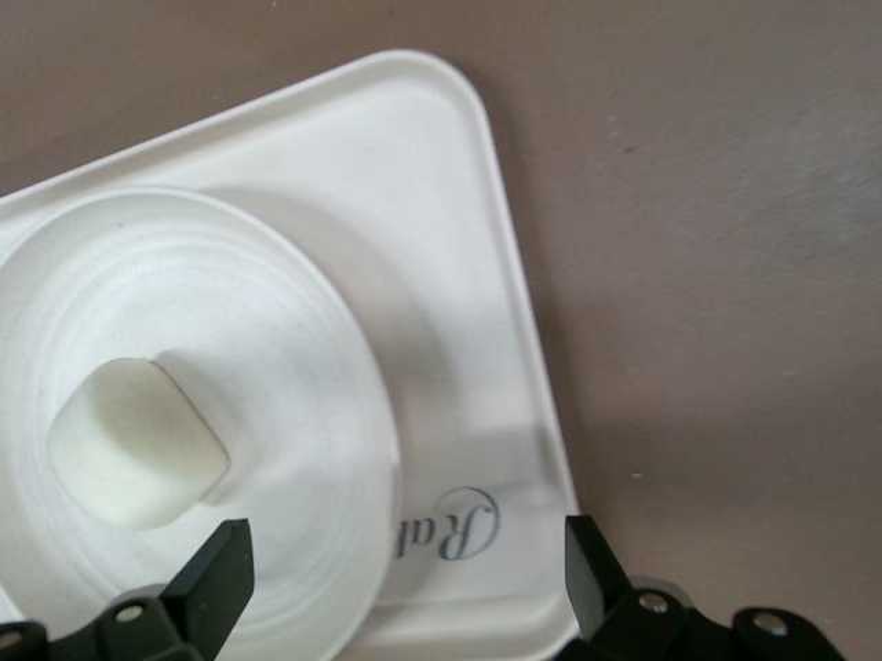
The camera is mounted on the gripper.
Would you say the bun at (135,441) is less than 60 millimeters from the gripper's fingertips?
No
how much sideways and how much vertical for the gripper to target the tray at (469,346)
Use a full sentence.
Along its own axes, the gripper should go toward the tray at (469,346) by 20 millimeters right and 51 millimeters up.
Gripper-to-plate at (305,413) alignment offset, please. Use a full sentence.
The sideways and vertical offset from the gripper's axis to the plate at (305,413) is 43 millimeters left and 23 millimeters up.
How far past the fingertips, in the pointing direction, is the tray at (469,346)? Use a full sentence.
The approach-axis offset between the TCP and the tray at (469,346) is 35 millimeters.
